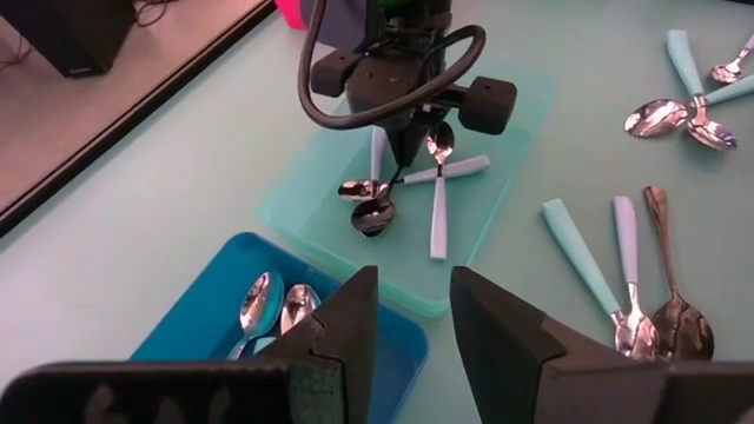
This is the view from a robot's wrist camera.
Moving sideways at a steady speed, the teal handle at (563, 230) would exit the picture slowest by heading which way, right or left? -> left
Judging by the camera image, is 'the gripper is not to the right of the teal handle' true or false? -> true
